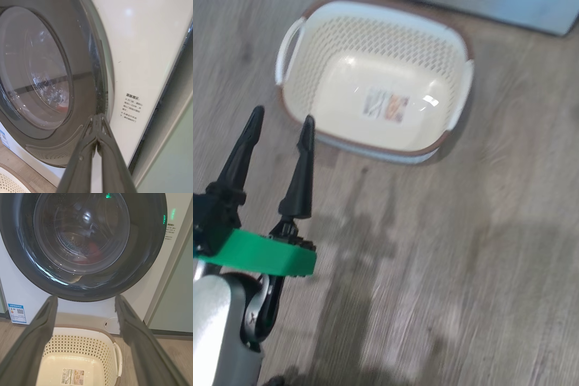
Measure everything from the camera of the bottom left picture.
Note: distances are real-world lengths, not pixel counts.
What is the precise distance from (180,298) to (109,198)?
1.520 ft

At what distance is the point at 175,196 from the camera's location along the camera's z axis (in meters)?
0.386

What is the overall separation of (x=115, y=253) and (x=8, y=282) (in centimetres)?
42.6

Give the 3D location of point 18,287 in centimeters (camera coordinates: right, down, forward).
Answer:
(-31.1, -0.7, 57.0)

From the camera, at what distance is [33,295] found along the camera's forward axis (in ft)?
1.937

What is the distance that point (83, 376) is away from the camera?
1.819ft

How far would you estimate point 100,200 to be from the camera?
41.0 centimetres

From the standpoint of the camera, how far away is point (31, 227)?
0.444m

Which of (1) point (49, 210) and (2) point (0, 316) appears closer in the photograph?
(1) point (49, 210)

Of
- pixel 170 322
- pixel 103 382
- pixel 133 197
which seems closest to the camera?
pixel 133 197

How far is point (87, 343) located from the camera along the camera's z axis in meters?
0.593

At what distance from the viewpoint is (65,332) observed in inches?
22.45

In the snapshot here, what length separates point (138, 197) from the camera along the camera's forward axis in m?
0.380

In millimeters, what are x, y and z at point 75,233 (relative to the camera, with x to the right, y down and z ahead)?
(-71, -186, 471)

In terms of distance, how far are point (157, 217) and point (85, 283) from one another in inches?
11.78

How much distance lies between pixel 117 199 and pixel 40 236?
0.875ft

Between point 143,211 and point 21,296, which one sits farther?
point 21,296

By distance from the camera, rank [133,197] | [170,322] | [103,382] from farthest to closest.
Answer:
[170,322] → [103,382] → [133,197]

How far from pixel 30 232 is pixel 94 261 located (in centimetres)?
23.1

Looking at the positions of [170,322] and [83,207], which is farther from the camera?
[170,322]

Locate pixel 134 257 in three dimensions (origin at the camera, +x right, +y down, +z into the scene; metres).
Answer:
(0.117, -0.100, 0.458)

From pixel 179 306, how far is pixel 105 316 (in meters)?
0.309

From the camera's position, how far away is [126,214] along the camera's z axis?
0.419 meters
